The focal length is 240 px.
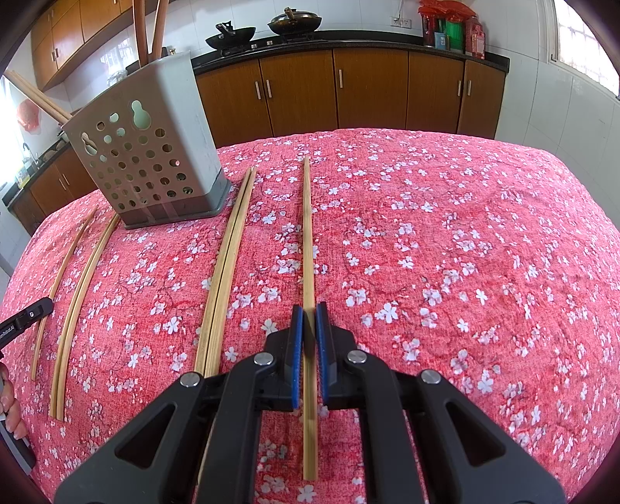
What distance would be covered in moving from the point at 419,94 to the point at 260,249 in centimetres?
143.3

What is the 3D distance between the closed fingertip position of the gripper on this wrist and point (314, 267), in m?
0.035

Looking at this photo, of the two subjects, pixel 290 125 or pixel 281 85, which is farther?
pixel 290 125

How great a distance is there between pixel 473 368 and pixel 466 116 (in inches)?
65.52

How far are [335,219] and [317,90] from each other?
122.3 centimetres

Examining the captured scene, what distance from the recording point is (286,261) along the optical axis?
0.515 feet

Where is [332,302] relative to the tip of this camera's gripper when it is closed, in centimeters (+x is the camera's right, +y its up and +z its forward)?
(1.2, 0.8, 0.4)

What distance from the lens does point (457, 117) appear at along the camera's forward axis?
1.129 m

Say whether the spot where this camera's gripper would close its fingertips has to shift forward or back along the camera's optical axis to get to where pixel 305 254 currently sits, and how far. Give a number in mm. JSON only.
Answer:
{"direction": "forward", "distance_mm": 27}

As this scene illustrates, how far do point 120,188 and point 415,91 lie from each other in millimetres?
1455

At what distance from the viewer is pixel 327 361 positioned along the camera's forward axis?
0.245 ft

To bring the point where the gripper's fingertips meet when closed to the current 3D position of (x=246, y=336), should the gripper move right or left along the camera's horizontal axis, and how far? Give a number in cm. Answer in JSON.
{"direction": "left", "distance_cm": 3.6}

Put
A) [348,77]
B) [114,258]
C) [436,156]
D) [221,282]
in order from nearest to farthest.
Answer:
[221,282]
[114,258]
[436,156]
[348,77]

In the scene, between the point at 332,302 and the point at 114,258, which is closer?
the point at 332,302

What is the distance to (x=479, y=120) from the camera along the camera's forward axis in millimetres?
1117

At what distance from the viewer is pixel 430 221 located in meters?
0.169

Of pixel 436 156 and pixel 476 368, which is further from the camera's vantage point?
pixel 436 156

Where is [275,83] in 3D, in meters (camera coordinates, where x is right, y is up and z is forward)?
(-0.179, 0.888, 1.025)

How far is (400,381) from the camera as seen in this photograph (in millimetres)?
68

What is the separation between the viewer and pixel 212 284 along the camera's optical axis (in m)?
0.145

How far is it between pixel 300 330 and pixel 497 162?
333mm

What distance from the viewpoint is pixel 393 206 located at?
18.3 cm

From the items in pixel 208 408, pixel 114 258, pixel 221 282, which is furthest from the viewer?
pixel 114 258

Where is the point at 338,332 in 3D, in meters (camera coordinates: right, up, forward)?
(0.012, -0.033, 0.093)

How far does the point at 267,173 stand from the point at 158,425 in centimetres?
23.1

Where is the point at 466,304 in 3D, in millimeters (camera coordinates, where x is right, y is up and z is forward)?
(95, -32, 120)

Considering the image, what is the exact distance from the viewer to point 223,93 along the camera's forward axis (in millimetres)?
1032
